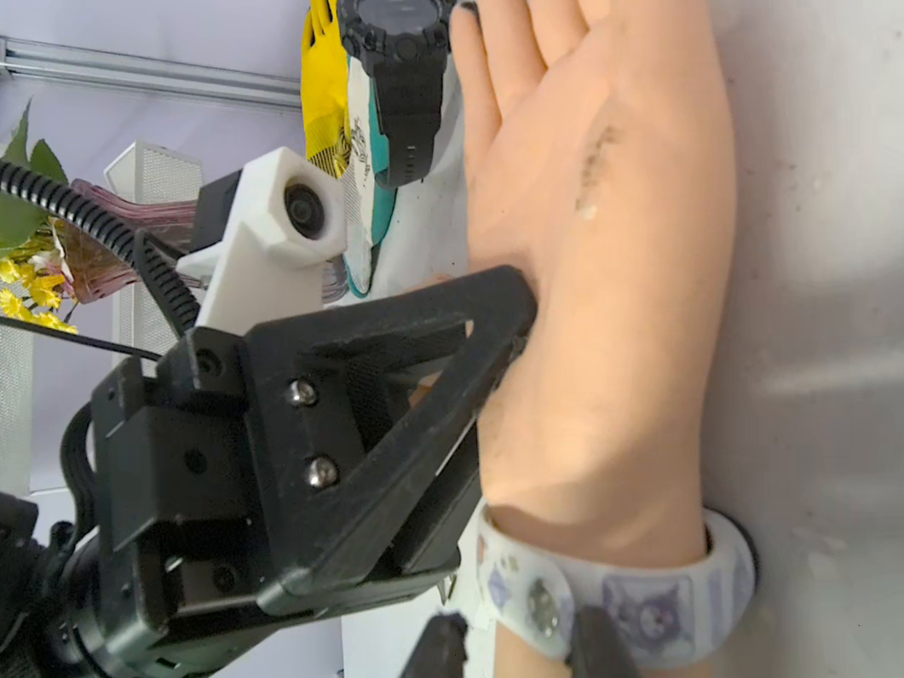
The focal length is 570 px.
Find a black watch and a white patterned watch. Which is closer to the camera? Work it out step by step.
Black watch: pixel (394, 6), depth ~ 24.9 cm
White patterned watch: pixel (672, 610), depth ~ 9.9 cm
Comparison: 9.9 < 24.9
Closer to the camera: white patterned watch
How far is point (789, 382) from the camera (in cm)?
10.9
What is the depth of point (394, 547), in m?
0.156
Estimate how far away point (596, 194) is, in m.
0.097
